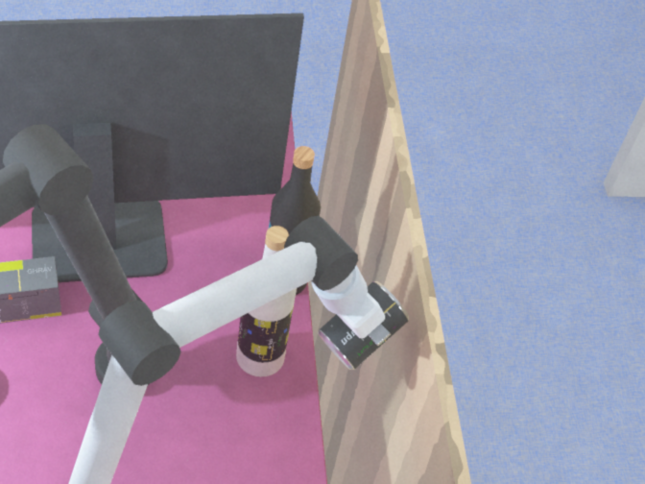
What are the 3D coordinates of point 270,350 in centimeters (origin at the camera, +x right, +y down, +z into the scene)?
(-7.9, 16.3, 158.9)

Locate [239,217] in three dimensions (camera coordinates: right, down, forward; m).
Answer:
(-0.144, -0.043, 1.841)

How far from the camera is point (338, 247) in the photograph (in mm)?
1232

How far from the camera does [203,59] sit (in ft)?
4.914

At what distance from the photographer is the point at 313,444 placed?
1.579 m

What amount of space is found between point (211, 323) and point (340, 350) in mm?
331

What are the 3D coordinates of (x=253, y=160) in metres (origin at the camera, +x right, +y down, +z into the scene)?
(-0.109, -0.129, 1.682)

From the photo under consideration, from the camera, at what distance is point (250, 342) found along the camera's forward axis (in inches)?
62.12

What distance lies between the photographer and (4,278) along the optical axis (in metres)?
1.606

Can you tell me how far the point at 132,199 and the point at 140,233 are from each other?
3.74 inches

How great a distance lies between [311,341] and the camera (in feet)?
5.562

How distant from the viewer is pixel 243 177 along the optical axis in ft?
5.602

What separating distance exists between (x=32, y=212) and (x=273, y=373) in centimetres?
50.5

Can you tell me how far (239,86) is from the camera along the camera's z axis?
1.552m

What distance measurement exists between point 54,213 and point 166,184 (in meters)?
0.512

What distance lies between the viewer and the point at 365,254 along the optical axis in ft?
6.116
